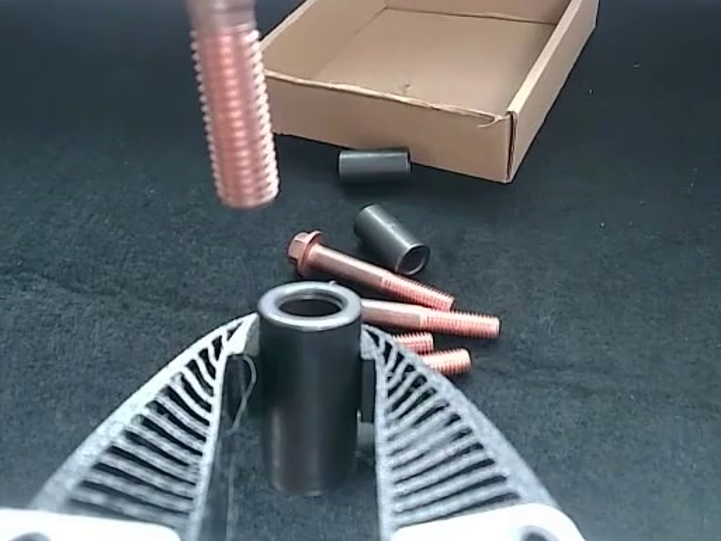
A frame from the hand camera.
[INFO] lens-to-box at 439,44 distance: 16.1 in
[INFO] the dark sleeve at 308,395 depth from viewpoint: 4.8 in
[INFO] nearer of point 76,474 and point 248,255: point 76,474
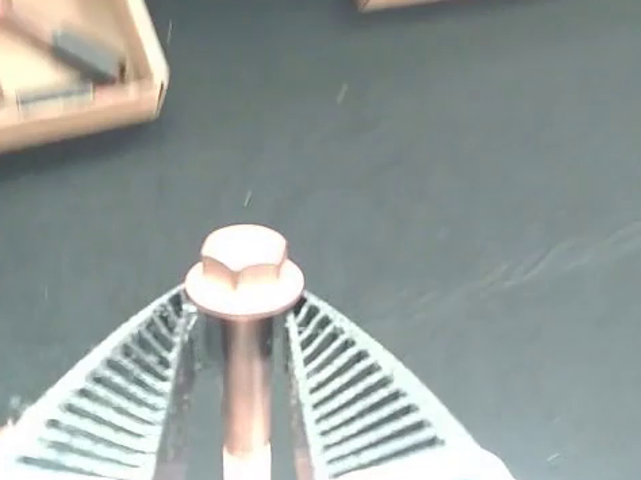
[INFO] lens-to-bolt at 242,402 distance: 5.3 in
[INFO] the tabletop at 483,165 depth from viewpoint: 15.3 in
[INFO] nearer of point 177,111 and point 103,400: point 103,400
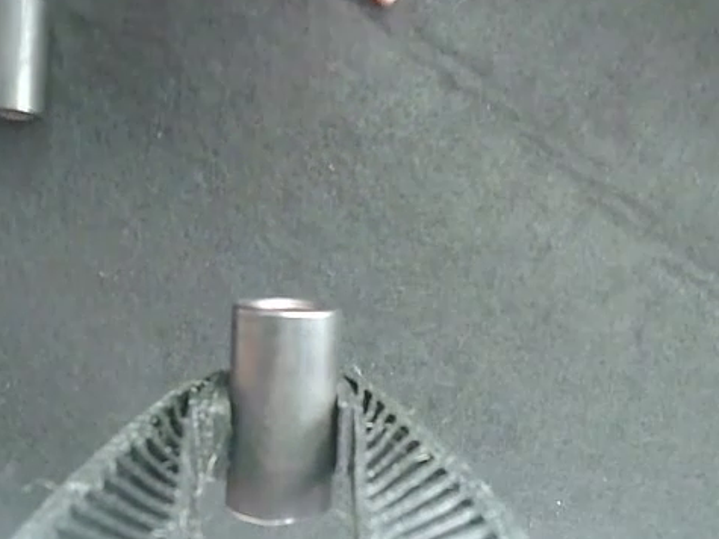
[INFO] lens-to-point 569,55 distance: 11.1 in
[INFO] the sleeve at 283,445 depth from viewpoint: 4.7 in
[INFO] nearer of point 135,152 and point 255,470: point 255,470
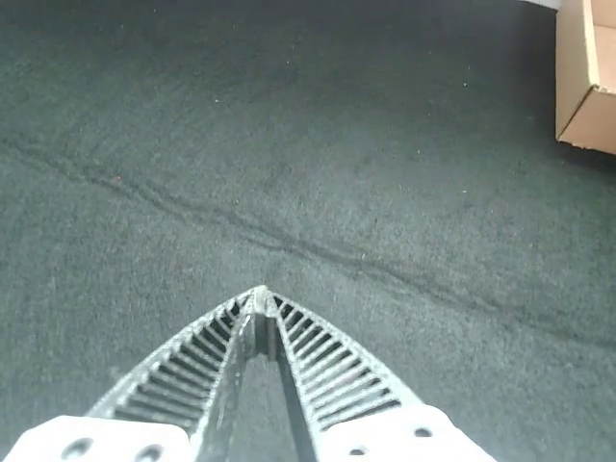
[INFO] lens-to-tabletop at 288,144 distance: 11.7 in
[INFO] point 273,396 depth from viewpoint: 7.8 in
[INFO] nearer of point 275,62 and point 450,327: point 450,327
